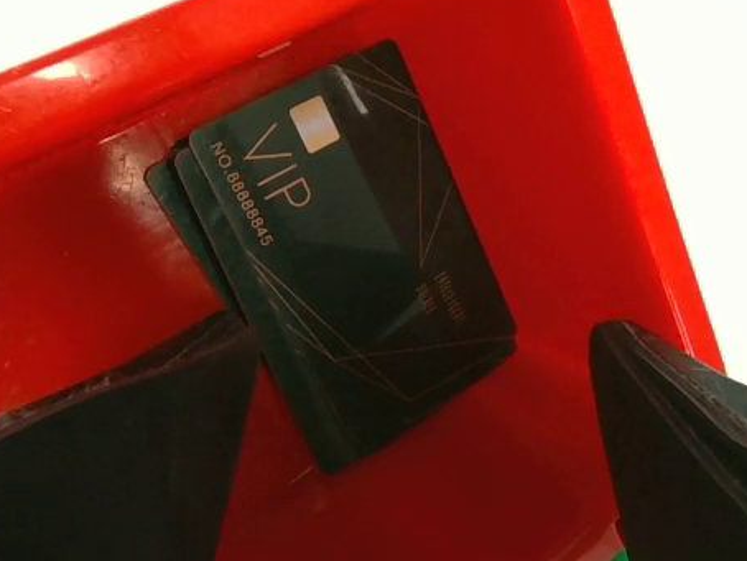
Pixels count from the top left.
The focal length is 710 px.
In this image, is the dark credit card at column 339, row 232 less than 0.07 metres from the tips of the fingers? Write 1 for yes and 0 for no.
=> 1
